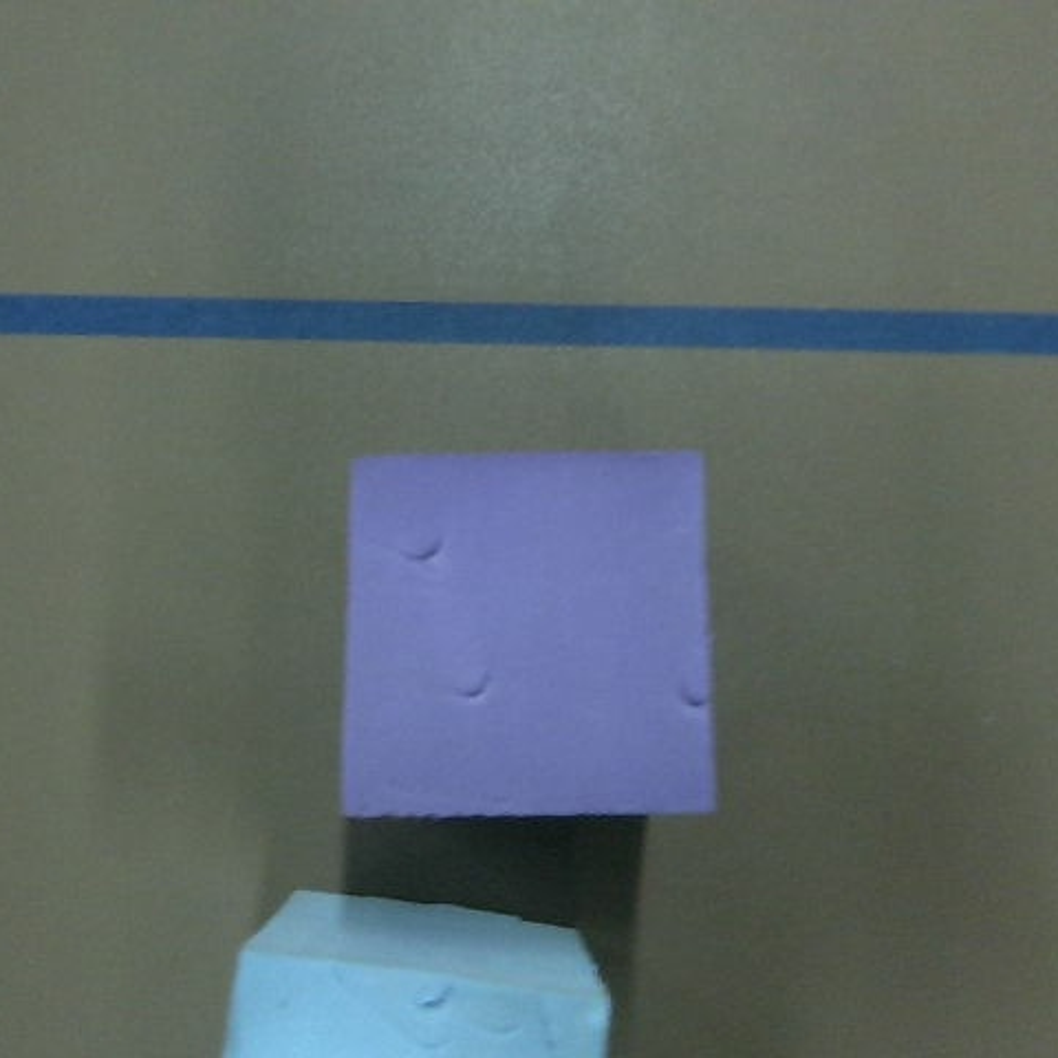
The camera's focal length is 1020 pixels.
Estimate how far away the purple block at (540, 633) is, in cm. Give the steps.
True span ≈ 6.0 cm
Endpoints: (349, 636), (709, 632)
Span in pixels = √((709 − 349)² + (636 − 632)²) = 360 px
Distance = focal length × true span ÷ span in pixels = 1020 × 6.0 ÷ 360 = 17.0 cm
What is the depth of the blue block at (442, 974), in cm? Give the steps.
True span ≈ 6.1 cm
Endpoints: (236, 974), (596, 974)
Span in pixels = 596 − 236 = 360 px
Distance = focal length × true span ÷ span in pixels = 1020 × 6.1 ÷ 360 = 17.3 cm
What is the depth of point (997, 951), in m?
0.222
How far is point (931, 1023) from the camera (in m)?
0.220
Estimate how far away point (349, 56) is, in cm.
25.8
